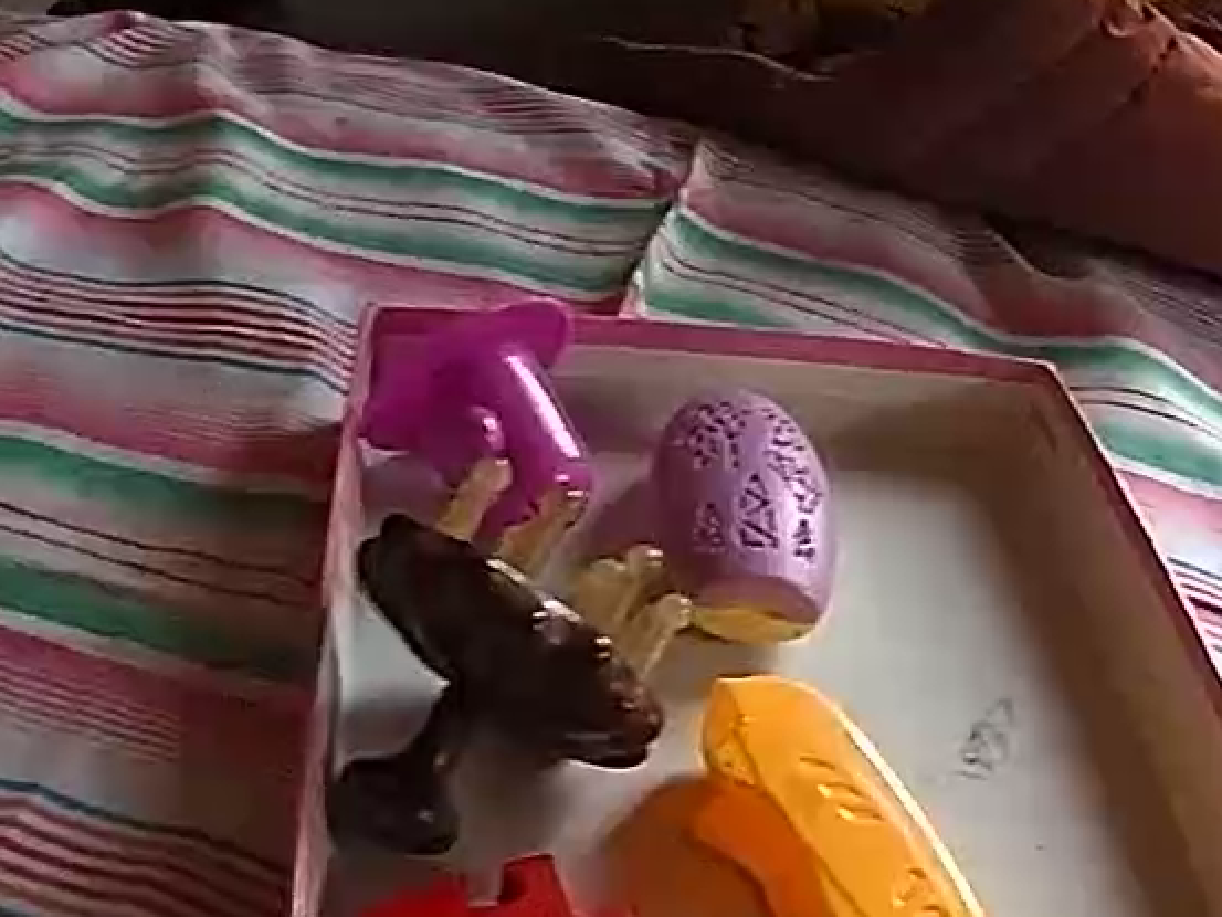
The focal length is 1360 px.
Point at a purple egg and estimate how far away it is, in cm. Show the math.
Location: (741, 498)
Edges: (656, 529), (830, 507)
Span in the image = √((830 - 656)² + (529 - 507)²) = 175 px
Real span ≈ 4.1 cm
Distance from the camera = focal length · real span / span in the image = 1360 · 4.1 / 175 = 31.9 cm
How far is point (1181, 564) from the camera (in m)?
0.35
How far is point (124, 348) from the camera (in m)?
0.37
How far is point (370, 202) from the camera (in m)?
0.44
